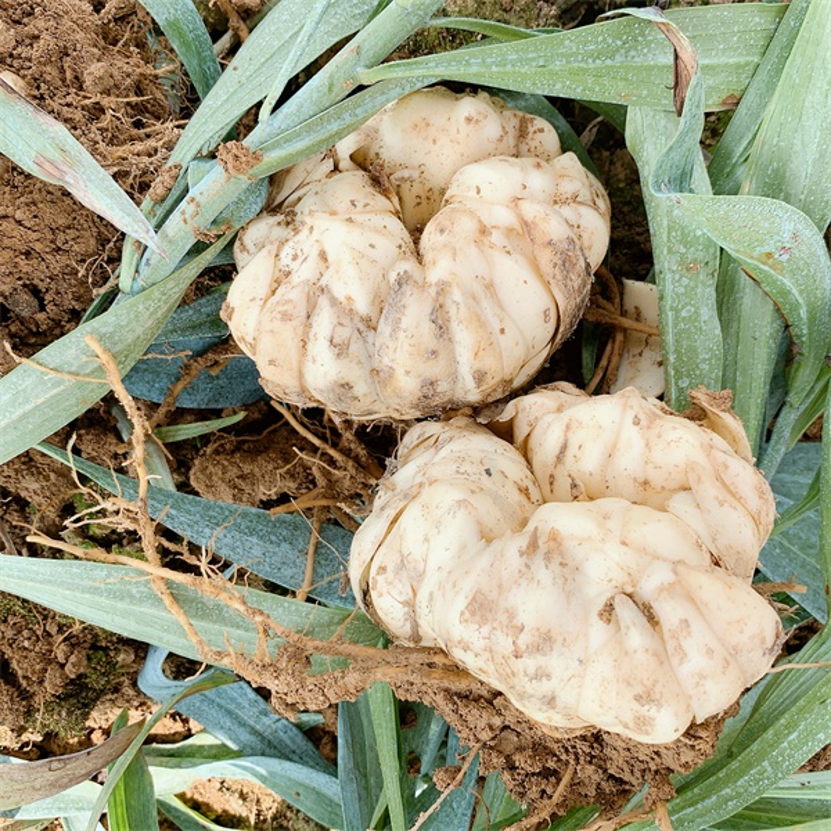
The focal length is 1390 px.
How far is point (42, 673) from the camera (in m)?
0.400
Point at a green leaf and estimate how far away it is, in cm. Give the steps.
Position in the image: (679, 244)
Edge pixels: (665, 111), (687, 405)
Span in the image = √((687 − 665)² + (405 − 111)²) = 295 px
Physical span ≈ 6.9 cm
Distance from the camera = focal length × physical span / span in the image = 1390 × 6.9 / 295 = 32.5 cm
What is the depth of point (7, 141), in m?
0.312
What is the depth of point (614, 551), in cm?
27.9
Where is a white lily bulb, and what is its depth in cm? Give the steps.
Position in the image: (569, 567)
Edge pixels: (378, 496), (777, 646)
Span in the image = √((777 − 378)² + (646 − 496)²) = 426 px
Physical span ≈ 8.6 cm
Distance from the camera = focal length × physical span / span in the image = 1390 × 8.6 / 426 = 28.1 cm
